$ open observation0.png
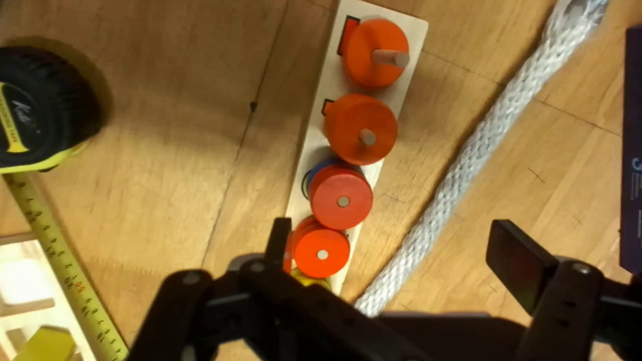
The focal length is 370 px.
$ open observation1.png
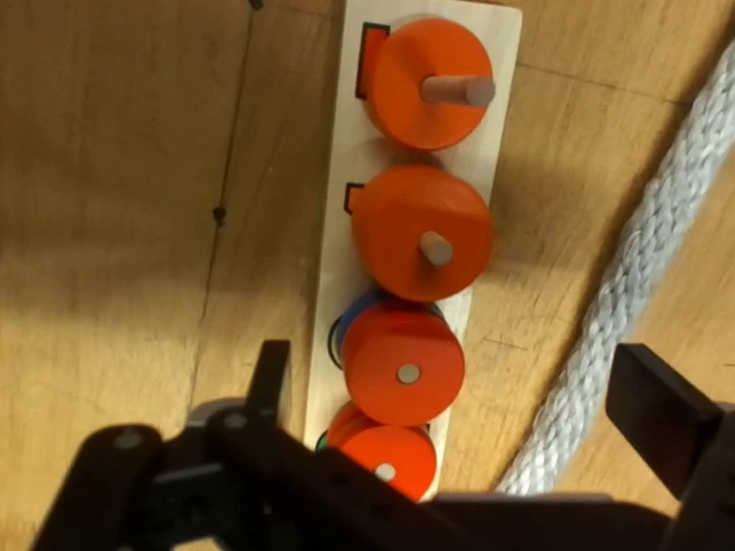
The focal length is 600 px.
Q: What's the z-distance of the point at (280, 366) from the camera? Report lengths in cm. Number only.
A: 13.9
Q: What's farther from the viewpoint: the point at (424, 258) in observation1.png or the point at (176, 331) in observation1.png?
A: point at (176, 331) in observation1.png
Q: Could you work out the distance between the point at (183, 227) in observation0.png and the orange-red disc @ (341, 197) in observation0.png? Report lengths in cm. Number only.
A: 11.5
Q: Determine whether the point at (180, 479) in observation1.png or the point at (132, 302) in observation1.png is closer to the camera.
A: point at (180, 479) in observation1.png
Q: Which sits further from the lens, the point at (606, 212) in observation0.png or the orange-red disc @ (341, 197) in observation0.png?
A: point at (606, 212) in observation0.png
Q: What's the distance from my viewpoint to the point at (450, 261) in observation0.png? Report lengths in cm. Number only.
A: 28.4
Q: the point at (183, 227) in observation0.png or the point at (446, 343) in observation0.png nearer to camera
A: point at (446, 343) in observation0.png
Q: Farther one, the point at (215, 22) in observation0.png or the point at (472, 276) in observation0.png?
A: point at (472, 276) in observation0.png
